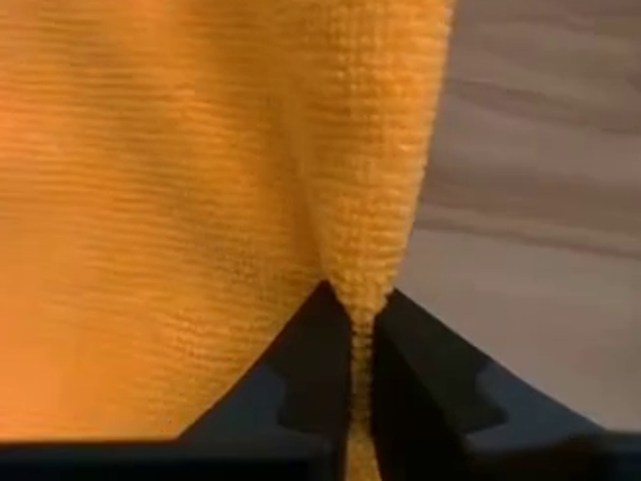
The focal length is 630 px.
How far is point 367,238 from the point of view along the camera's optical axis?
0.101 m

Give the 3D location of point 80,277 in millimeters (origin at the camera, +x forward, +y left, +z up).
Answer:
(141, 54, -8)

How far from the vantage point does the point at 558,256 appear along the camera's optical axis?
142mm

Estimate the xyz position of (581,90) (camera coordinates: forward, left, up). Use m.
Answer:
(0.133, -0.055, 0.032)

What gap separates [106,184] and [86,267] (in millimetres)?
20

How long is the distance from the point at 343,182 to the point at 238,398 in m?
0.047

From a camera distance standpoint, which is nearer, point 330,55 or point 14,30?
point 330,55

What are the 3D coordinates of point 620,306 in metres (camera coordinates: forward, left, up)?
(0.145, -0.067, -0.015)

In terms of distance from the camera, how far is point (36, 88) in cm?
13.2

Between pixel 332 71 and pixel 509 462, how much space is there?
69mm

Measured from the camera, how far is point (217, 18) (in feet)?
0.412

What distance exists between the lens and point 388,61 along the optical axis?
9.8 centimetres

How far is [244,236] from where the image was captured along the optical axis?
13.6 cm

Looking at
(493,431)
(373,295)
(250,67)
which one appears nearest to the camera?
(493,431)

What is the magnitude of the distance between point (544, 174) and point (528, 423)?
0.086 metres

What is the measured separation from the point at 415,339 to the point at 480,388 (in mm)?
14

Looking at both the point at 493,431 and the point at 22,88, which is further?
the point at 22,88

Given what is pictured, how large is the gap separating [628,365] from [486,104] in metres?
0.069

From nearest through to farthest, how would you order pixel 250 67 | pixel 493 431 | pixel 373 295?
pixel 493 431
pixel 373 295
pixel 250 67

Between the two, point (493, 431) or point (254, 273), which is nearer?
point (493, 431)

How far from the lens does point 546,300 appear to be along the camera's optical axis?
14.4 centimetres

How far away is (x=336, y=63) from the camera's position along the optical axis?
3.93 inches

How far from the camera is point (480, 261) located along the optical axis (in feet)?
0.467
